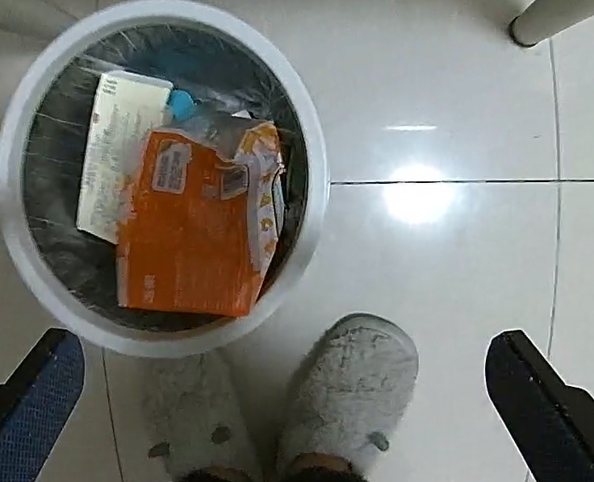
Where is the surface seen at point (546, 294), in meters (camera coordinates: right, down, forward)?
(0.307, 0.072, 0.556)

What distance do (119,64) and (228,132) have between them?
10.9cm

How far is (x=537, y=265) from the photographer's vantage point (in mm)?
551

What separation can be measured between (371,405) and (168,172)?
1.170ft

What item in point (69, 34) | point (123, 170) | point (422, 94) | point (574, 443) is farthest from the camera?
point (422, 94)

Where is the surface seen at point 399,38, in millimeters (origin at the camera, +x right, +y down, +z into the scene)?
(119, -229, 523)

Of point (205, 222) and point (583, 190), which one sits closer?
point (205, 222)

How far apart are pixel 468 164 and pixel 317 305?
0.777 feet

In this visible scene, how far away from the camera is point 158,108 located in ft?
1.13

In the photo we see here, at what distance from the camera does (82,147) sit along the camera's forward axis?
374 millimetres

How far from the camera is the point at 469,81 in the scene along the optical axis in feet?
1.73

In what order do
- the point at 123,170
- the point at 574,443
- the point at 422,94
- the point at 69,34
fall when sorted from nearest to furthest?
the point at 574,443 < the point at 69,34 < the point at 123,170 < the point at 422,94

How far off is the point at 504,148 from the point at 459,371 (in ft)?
0.89

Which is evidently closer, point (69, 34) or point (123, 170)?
point (69, 34)

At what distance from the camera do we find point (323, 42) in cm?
52.8

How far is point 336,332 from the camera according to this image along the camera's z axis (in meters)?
0.56

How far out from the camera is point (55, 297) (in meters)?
0.32

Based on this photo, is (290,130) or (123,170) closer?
(290,130)

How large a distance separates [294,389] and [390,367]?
0.388 feet

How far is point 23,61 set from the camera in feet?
1.76

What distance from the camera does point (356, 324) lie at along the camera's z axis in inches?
22.02

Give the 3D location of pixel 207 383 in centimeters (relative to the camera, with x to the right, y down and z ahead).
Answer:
(-10.2, 16.5, 55.0)

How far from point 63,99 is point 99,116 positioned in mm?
31
